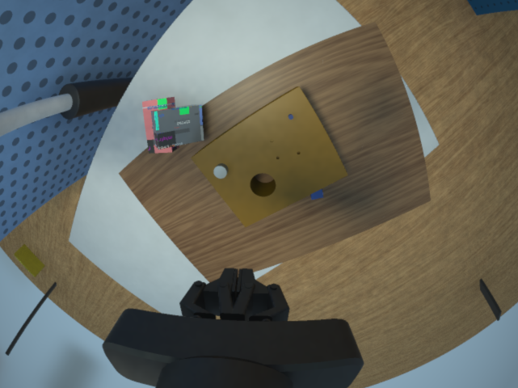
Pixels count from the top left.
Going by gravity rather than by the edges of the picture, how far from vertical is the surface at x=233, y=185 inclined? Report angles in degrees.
90°
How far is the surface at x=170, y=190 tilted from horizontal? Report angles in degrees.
0°
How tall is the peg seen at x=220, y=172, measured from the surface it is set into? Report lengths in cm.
1.3 cm
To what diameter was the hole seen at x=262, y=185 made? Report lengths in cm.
4.4 cm
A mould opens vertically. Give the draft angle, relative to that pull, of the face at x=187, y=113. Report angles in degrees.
50°
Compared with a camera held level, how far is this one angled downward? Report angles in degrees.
63°
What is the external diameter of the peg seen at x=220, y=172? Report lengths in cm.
2.2 cm
